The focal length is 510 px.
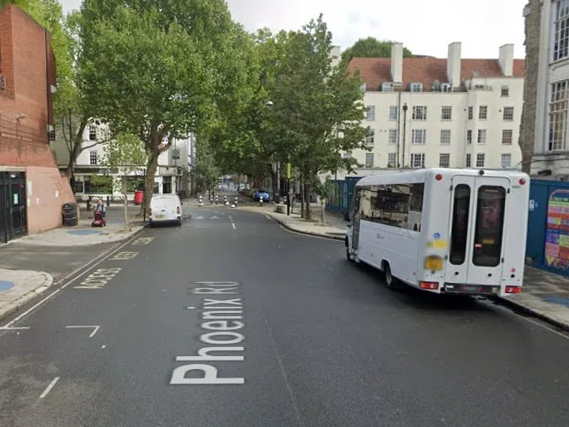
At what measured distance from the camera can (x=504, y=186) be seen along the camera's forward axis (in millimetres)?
9623

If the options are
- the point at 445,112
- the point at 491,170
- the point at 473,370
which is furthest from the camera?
the point at 445,112

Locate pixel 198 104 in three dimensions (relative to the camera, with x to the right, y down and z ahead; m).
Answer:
(-5.12, -6.58, 30.52)

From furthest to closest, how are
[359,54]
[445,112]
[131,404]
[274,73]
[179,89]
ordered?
[359,54], [445,112], [274,73], [179,89], [131,404]

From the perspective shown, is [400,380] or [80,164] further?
[80,164]

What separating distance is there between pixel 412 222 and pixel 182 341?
213 inches

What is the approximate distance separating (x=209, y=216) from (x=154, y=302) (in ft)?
89.1

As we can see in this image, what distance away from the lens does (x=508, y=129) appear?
1901 inches

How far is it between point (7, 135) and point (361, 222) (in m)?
16.3

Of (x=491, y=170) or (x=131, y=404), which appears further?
(x=491, y=170)

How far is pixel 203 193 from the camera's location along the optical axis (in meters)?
80.3

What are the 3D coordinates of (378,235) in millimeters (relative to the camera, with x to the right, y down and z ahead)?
(2398, 544, 12714)

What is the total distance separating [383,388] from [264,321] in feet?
10.4

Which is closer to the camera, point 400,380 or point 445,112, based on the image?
point 400,380

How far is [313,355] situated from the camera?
6.96 metres

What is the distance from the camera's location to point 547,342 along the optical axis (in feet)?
25.9

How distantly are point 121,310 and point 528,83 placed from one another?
15985mm

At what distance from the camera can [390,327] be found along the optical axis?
8.49m

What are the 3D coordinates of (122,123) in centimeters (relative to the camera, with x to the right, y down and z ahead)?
(-1001, -566, 3185)

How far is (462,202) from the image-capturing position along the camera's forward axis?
9679 millimetres

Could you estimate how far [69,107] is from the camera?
124ft

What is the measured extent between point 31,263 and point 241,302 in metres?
8.05

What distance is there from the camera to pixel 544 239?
46.8 feet
